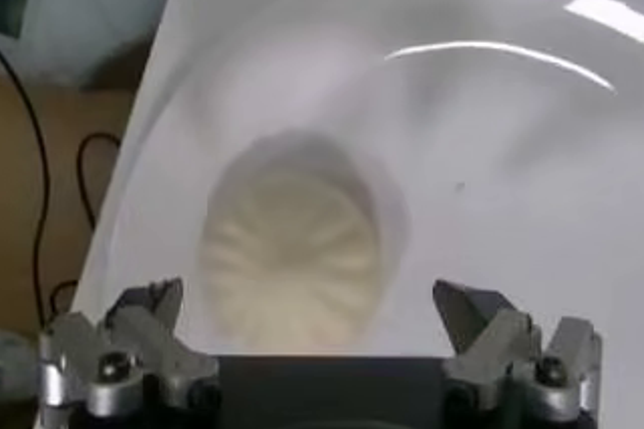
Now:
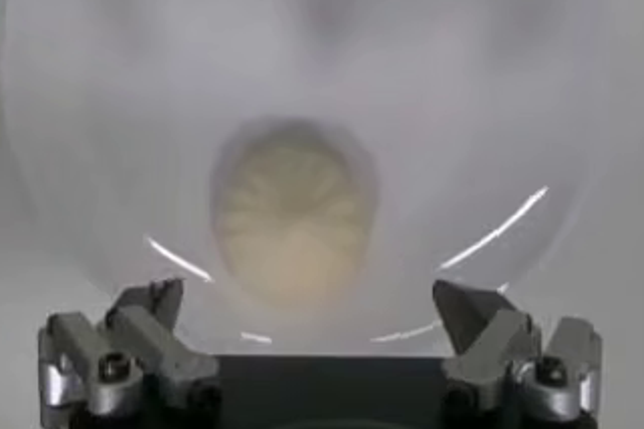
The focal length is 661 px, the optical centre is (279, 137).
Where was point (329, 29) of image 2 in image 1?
[493, 261]
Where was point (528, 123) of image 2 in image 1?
out of view
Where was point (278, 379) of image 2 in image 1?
on the gripper
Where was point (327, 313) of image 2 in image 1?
out of view
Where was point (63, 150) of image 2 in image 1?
hidden
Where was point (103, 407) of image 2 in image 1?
on the gripper
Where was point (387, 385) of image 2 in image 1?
on the gripper
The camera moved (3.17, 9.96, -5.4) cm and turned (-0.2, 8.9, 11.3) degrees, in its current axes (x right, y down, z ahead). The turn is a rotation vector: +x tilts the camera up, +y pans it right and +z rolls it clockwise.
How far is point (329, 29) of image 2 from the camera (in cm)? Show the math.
Same point in image 1: (493, 261)
Lens distortion: small
Corrected for the turn = (493, 261) rotated by (0.2, -8.9, -11.3) degrees = (404, 221)
Shift in y = 221 - 29 = 192 px
Pixels from centre = 221 - 137 = 84 px
Depth = (focal length * move down - pixels from centre * move ahead) / shift = (661 * 9.96 - 84 * (-5.4)) / 192 = (6583.56 - (-453.6)) / 192 = 7037.16 / 192 = 36.7 cm
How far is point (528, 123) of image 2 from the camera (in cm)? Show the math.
Same point in image 1: out of view, so can't triangulate
Depth by eye ≈ 36.8 cm
